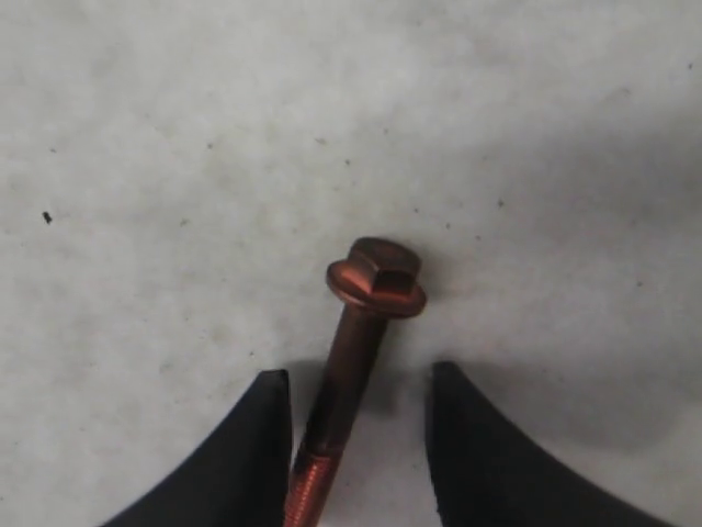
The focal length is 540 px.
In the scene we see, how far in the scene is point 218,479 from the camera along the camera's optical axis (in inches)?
3.05

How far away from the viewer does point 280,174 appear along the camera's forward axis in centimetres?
10.8

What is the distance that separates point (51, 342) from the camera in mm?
124

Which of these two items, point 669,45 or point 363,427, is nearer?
point 669,45

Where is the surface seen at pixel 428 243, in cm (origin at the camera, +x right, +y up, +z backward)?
(1.4, -0.1, -10.7)

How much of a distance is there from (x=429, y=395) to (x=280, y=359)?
33mm

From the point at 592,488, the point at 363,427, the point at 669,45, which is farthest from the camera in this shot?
the point at 363,427

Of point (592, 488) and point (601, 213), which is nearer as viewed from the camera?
point (592, 488)

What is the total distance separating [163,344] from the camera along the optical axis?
4.73 inches

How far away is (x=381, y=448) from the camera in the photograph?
119mm

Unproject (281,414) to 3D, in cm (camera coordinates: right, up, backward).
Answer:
(-1.4, -3.4, -10.4)

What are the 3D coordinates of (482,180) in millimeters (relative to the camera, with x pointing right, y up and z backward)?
(24, 11, -103)

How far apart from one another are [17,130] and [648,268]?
129 mm

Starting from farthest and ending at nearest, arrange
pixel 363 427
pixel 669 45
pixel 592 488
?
pixel 363 427
pixel 669 45
pixel 592 488

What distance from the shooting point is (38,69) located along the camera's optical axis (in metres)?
0.110

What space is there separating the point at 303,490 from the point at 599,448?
0.062m

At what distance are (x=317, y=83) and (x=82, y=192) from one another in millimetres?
55

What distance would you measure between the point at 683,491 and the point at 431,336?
6.0cm

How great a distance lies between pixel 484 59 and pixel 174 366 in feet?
0.298

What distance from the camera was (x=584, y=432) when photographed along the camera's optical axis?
0.365ft

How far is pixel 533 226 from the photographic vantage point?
103 millimetres

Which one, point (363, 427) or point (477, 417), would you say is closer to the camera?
point (477, 417)

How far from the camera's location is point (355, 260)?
0.104 m
